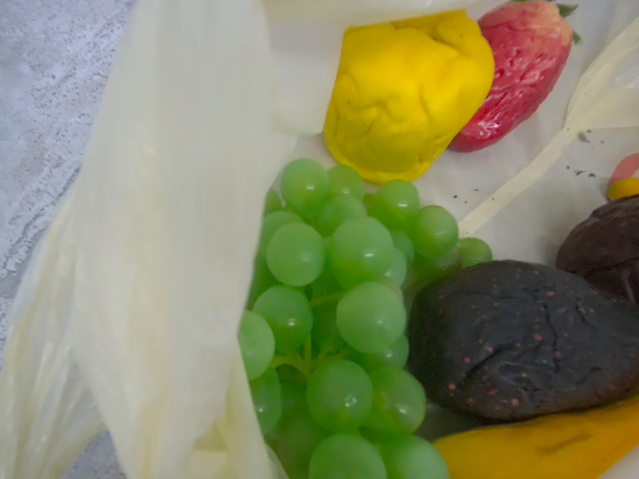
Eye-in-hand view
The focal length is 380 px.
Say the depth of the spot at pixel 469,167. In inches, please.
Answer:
8.6 in
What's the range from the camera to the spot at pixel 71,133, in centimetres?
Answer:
18.6 cm
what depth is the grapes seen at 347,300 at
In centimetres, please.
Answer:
10.8 cm
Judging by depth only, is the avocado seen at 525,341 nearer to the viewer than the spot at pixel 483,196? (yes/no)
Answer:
yes
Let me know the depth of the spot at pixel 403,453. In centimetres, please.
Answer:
10.0 cm
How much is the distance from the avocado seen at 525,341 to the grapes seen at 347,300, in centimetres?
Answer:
6.3 cm
